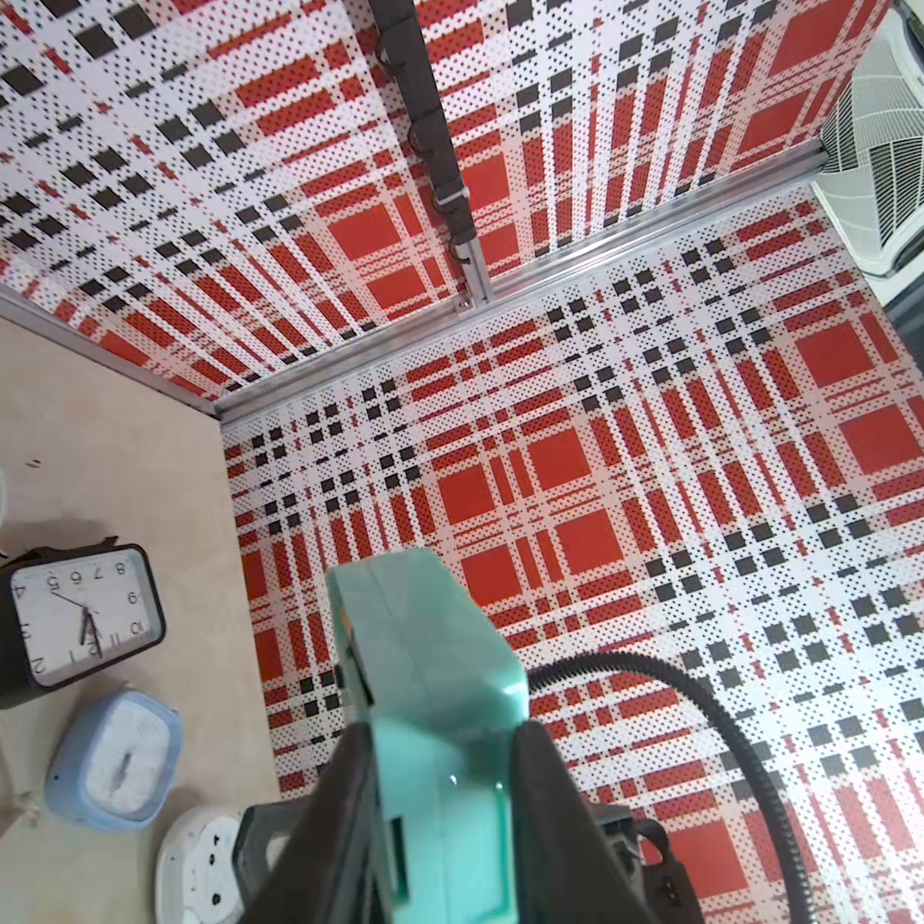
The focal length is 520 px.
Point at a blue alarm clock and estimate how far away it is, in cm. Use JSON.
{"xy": [116, 758], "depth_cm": 43.3}
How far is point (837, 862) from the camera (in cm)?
56.5
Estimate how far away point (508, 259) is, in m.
0.738
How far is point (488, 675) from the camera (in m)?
0.091
